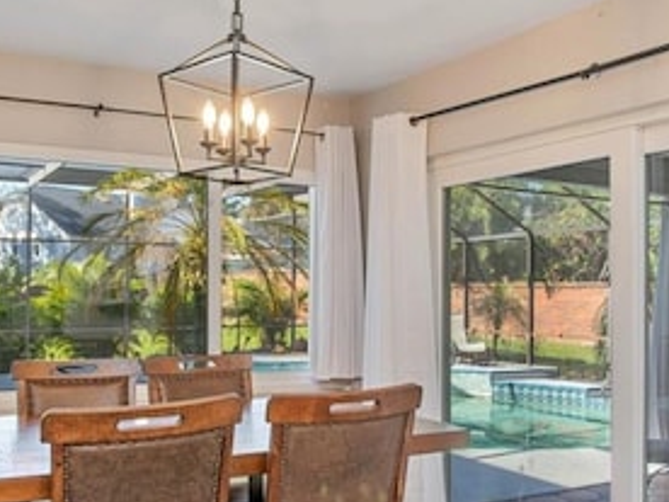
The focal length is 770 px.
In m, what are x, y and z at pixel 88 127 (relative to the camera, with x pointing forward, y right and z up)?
(4.02, -1.29, 0.64)

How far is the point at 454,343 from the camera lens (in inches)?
166

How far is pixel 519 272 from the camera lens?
386cm

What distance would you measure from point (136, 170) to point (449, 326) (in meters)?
1.92

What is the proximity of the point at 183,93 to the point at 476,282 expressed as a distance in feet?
6.18

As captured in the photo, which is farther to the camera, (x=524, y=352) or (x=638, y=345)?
(x=524, y=352)

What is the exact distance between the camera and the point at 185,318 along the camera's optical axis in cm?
432

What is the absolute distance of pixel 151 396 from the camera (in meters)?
3.07

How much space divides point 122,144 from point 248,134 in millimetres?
1920

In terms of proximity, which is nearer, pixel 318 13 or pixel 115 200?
pixel 318 13

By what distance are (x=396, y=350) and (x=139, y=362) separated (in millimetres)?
1390

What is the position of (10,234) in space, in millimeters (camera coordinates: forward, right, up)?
(3888, -1668, 82)

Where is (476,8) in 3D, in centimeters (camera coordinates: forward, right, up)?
(341, 59, 101)

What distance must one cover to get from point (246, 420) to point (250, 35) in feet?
6.26

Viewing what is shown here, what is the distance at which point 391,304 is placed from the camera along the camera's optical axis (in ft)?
13.6

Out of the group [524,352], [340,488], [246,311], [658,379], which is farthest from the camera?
[246,311]

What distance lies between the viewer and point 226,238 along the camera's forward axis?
4.49m

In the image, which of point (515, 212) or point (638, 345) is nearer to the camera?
point (638, 345)

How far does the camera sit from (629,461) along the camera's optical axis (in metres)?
3.14

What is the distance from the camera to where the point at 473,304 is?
4114mm

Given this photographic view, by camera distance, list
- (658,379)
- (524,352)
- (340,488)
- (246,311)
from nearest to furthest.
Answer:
(340,488), (658,379), (524,352), (246,311)

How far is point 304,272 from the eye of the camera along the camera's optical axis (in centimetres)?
477

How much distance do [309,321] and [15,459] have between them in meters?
2.78
